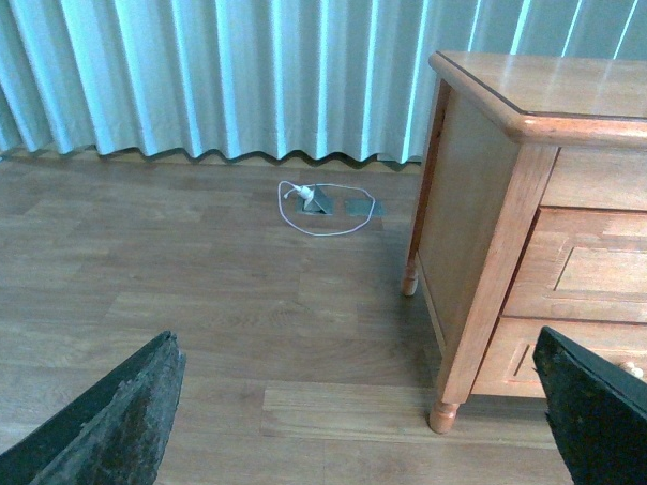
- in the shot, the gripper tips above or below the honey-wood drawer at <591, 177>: below
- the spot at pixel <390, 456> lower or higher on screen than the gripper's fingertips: lower
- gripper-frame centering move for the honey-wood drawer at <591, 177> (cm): 27 right, then 7 down
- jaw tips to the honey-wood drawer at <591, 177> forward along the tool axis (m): 0.33
